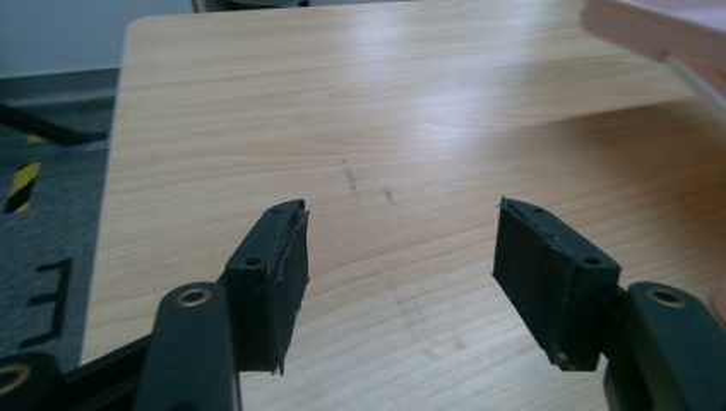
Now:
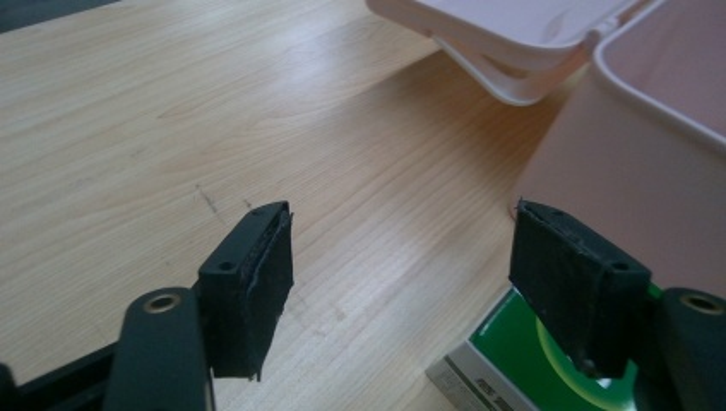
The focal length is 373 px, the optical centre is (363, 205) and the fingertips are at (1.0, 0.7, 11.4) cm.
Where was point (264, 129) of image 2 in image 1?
[423, 131]
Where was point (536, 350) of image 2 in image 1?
out of view
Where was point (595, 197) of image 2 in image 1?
out of view
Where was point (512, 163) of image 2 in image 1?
[721, 250]
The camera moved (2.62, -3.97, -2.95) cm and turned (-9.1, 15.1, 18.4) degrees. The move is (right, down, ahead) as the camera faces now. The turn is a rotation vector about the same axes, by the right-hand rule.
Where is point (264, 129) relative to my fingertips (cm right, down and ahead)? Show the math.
Match in image 1: (423, 131)
Lens distortion: small
With the camera's turn undone = (423, 131) rotated by (9.1, -15.1, -18.4) degrees = (288, 67)
Shift in y = 67 - 129 = -62 px
Pixels from centre = 67 - 205 = -138 px
Depth = (focal length * move down - pixels from centre * move ahead) / shift = (373 * (-3.97) - (-138) * (-2.95)) / (-62) = (-1480.81 - 407.1) / (-62) = -1887.91 / (-62) = 30.5 cm
Right of the camera = (x - centre x) * depth / focal length = (264 - 363) * 30.5 / 373 = -8.1 cm
Down from the camera = (y - centre y) * depth / focal length = (129 - 205) * 30.5 / 373 = -6.2 cm
From the fingertips = (right, down, depth) - fingertips = (-8.1, -6.2, 30.5) - (1.0, 0.7, 11.4) = (-9.1, -6.9, 19.1) cm
Between the fingers? no
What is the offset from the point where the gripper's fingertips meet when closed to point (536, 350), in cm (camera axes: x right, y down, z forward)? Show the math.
Match in image 1: out of view, so can't triangulate
Depth by eye ≈ 14.7 cm
Right of the camera = (x - centre x) * depth / focal length = (536 - 363) * 14.7 / 373 = 6.8 cm
Down from the camera = (y - centre y) * depth / focal length = (350 - 205) * 14.7 / 373 = 5.7 cm
From the fingertips = (right, down, depth) - fingertips = (6.8, 5.7, 14.7) - (1.0, 0.7, 11.4) = (5.8, 5.0, 3.3) cm
Between the fingers? no
